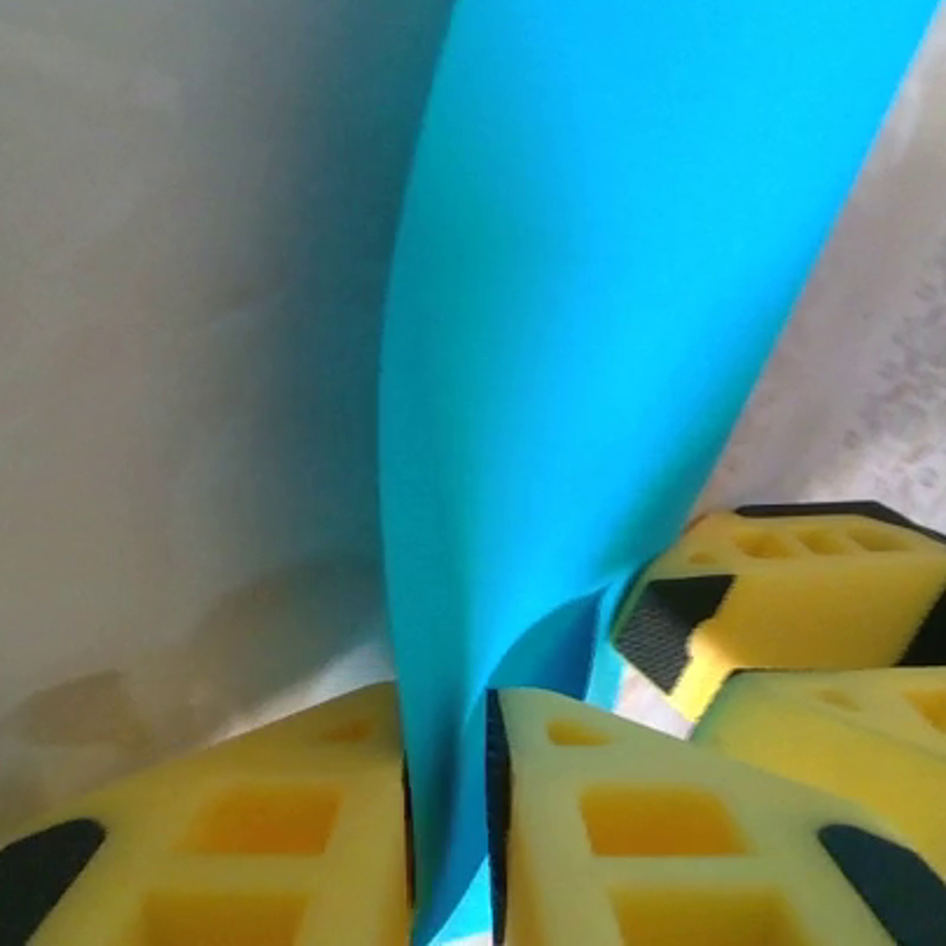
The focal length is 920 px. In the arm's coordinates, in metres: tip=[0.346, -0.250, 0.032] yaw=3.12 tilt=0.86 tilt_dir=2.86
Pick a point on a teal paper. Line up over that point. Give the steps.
Teal paper: at (694, 5)
Going straight down, the gripper lands at: (444, 714)
Gap right in the picture: about 0.048 m
Gap up in the picture: about 0.059 m
Picture right, in the arm's axes = (cos(yaw), sin(yaw)) = (cos(3.12), sin(3.12)) = (-1.000, 0.022)
Picture up, in the arm's axes = (-sin(yaw), cos(yaw)) = (-0.022, -1.000)
Move = gap right * picture right + gap up * picture up = 0.048 * (-1.000, 0.022) + 0.059 * (-0.022, -1.000) = (-0.049, -0.058) m
New position = tip + move = (0.346, -0.250) + (-0.049, -0.058) = (0.297, -0.308) m
Distance to move = sqrt((-0.049)^2 + (-0.058)^2) = 0.076 m
Lined up to begin with (within 0.02 m)? 0.076 >= 0.02, so no
